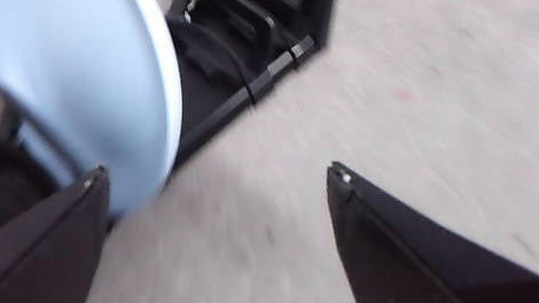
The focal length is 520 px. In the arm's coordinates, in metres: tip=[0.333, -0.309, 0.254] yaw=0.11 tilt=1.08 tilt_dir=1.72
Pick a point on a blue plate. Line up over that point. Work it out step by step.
Blue plate: at (78, 86)
Where the gripper would land: below the image
Offset right in the image ≈ -0.103 m
Offset up in the image ≈ 0.154 m
Image right, in the arm's axes = (cos(yaw), sin(yaw)) = (cos(0.11), sin(0.11)) = (0.994, 0.110)
Image up, in the arm's axes = (-sin(yaw), cos(yaw)) = (-0.110, 0.994)
Move = offset right × image right + offset up × image up = -0.103 × (0.994, 0.110) + 0.154 × (-0.110, 0.994) = (-0.119, 0.142) m
New position = tip + move = (0.333, -0.309) + (-0.119, 0.142) = (0.214, -0.167) m
Length of the move = √((-0.119)² + 0.142²) = 0.185 m
Already lined up (within 0.02 m)? 0.185 ≥ 0.02, so no
